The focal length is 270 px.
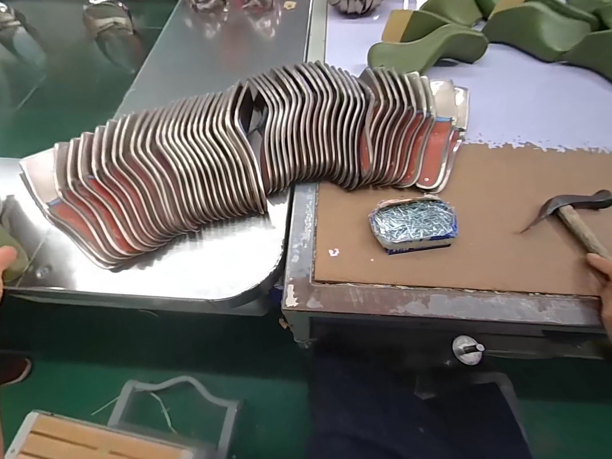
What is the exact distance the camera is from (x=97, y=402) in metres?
1.03

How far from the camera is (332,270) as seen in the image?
0.41 metres

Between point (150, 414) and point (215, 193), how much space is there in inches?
38.17

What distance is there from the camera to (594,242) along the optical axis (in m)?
0.42

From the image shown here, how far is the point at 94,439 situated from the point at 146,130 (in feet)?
2.17

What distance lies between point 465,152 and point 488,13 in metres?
0.41

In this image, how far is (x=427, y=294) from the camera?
1.289ft

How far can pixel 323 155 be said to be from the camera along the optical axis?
0.45 meters

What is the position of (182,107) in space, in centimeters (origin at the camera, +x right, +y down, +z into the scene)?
(-21.0, -20.8, 46.0)

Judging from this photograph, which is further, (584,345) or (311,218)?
(584,345)

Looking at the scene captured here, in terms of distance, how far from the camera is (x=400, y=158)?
46.1 centimetres

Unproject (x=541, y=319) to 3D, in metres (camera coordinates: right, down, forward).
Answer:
(0.329, 0.126, 0.378)

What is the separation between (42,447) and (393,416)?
72.8 centimetres

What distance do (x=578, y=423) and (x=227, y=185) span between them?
139.8cm

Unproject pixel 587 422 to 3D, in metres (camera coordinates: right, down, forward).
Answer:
(0.958, 0.656, 0.919)

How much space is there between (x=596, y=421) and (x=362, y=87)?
1316mm

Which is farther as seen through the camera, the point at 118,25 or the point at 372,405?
the point at 118,25

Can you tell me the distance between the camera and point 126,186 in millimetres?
420

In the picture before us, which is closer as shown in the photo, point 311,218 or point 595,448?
point 311,218

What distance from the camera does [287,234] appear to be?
17.29 inches

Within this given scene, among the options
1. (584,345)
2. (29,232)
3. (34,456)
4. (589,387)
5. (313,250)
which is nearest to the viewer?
(313,250)

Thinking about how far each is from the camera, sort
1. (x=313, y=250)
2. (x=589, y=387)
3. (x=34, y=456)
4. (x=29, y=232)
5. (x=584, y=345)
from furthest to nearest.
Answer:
1. (x=589, y=387)
2. (x=584, y=345)
3. (x=34, y=456)
4. (x=29, y=232)
5. (x=313, y=250)

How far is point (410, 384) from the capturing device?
97.5 cm
